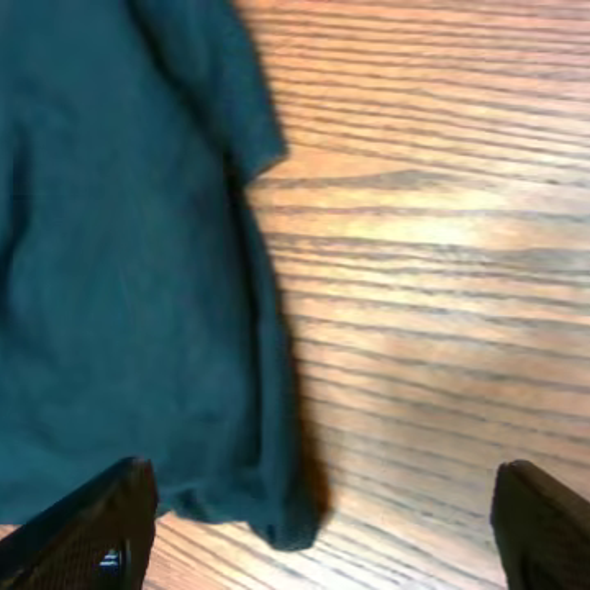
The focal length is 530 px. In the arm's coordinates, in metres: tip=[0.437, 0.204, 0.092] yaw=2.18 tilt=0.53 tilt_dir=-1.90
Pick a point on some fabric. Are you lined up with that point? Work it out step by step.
Fabric: pixel (59, 131)
Where the gripper would land: (416, 388)
Error right in the image ≈ -0.141 m
Error up in the image ≈ 0.098 m
Image right, in the arm's axes = (cos(yaw), sin(yaw)) = (cos(2.18), sin(2.18)) = (-0.572, 0.820)
Image up, in the arm's axes = (-sin(yaw), cos(yaw)) = (-0.820, -0.572)
Move = error right · image right + error up · image up = -0.141 · (-0.572, 0.820) + 0.098 · (-0.820, -0.572) = (0.000, -0.172) m
Goal = tip + move = (0.437, 0.204) + (0.000, -0.172) = (0.437, 0.032) m
Length of the move = √(0.000² + (-0.172)²) = 0.172 m
Lined up (within 0.02 m)? 0.172 ≥ 0.02, so no
